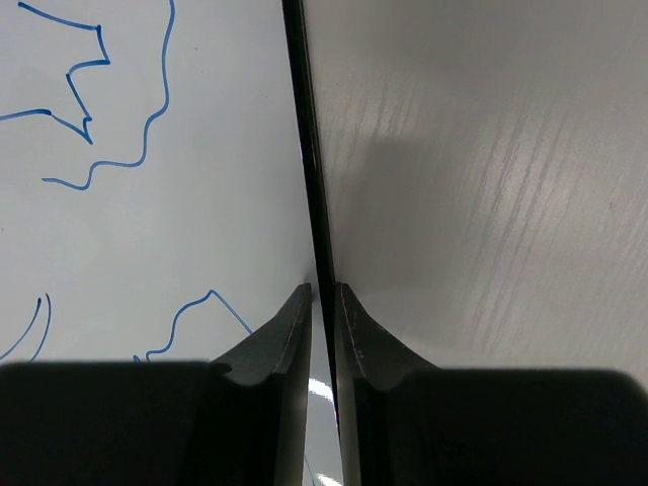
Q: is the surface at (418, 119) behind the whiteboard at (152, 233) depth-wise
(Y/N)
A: N
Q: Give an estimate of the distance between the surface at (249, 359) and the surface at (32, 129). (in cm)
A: I'd say 16.2 centimetres.
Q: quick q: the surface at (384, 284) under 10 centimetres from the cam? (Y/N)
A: N
